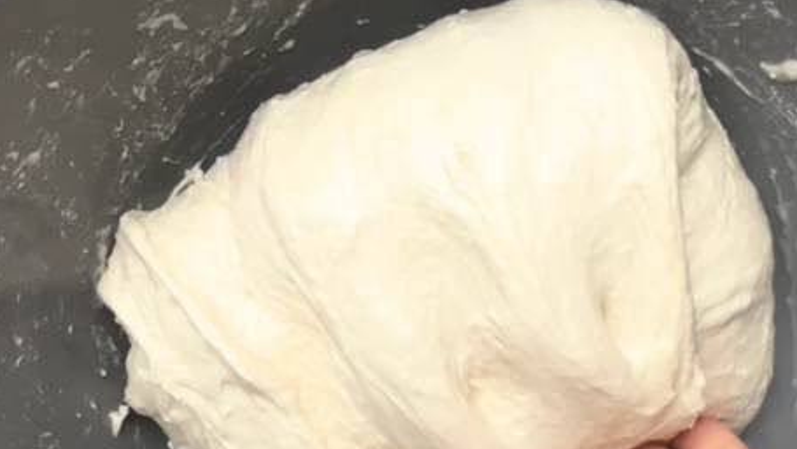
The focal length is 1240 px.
Tell me the distance from the camera to the sourdough dough @ column 454, row 281. Answer: Roughly 320mm.
